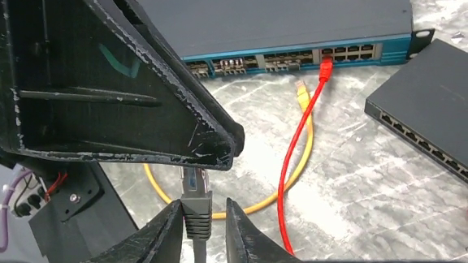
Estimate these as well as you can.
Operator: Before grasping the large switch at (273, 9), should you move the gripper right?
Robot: yes
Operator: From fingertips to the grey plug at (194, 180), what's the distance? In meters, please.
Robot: about 0.019 m
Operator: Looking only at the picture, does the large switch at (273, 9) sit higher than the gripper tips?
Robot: yes
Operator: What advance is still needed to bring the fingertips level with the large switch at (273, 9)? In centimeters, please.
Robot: about 32.9 cm
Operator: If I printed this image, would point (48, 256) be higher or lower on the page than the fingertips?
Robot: lower
